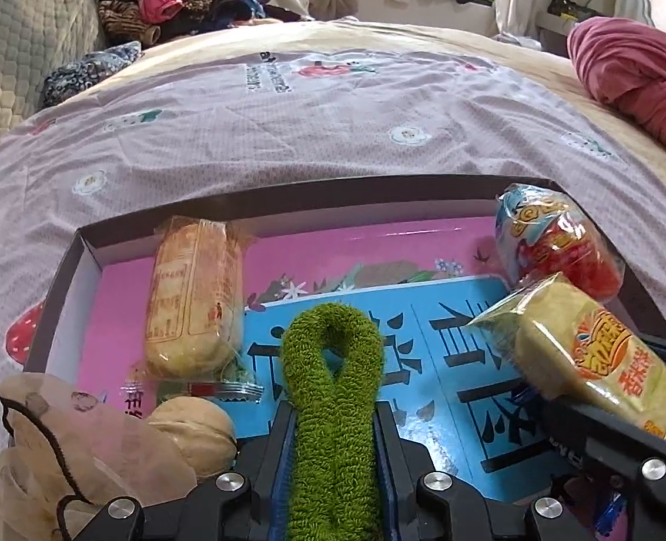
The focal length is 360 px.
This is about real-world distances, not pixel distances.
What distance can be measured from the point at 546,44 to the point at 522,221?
305.7 cm

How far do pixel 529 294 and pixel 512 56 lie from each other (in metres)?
1.055

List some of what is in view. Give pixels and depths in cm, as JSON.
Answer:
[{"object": "tray", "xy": [72, 267], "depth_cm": 16.1}, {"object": "green scrunchie", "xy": [335, 416], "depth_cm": 10.6}]

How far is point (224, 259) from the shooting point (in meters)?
0.163

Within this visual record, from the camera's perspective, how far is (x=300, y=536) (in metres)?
0.077

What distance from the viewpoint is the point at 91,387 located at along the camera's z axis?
136 millimetres

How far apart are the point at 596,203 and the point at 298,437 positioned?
295 mm

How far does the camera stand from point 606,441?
7.8 centimetres

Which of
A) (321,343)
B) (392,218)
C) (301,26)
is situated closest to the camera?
(321,343)

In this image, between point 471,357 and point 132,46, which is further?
point 132,46

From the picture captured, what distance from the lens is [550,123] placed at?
1.198 feet

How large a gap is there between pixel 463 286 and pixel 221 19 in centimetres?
162.0

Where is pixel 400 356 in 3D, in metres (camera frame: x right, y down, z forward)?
(0.029, 0.037, 0.151)

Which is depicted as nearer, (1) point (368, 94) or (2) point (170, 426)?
(2) point (170, 426)

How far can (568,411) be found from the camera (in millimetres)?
93

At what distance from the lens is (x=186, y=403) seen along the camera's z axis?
0.363 ft

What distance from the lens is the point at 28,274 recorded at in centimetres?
18.9

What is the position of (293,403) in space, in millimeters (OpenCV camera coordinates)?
(-13, 44, 113)
